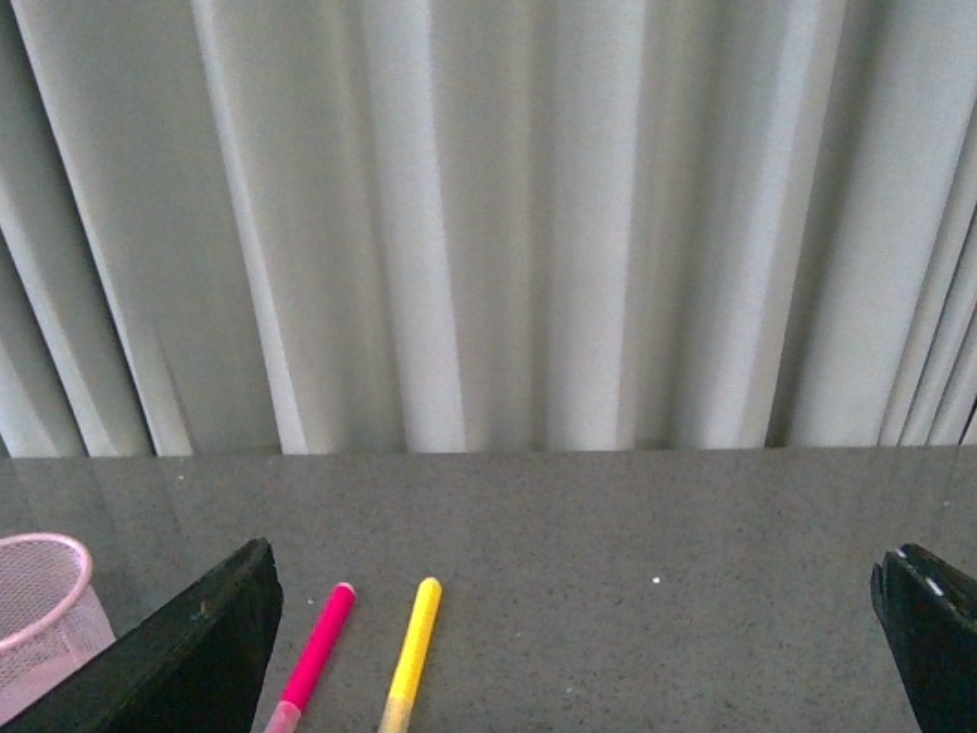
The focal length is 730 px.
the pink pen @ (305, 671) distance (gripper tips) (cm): 38
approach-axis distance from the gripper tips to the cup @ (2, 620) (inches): 8
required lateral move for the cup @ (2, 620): left
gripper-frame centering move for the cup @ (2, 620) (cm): left: 29, down: 24
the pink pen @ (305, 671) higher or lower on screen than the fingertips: lower
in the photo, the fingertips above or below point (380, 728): above
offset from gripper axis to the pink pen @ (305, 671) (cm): left: 13, down: 29
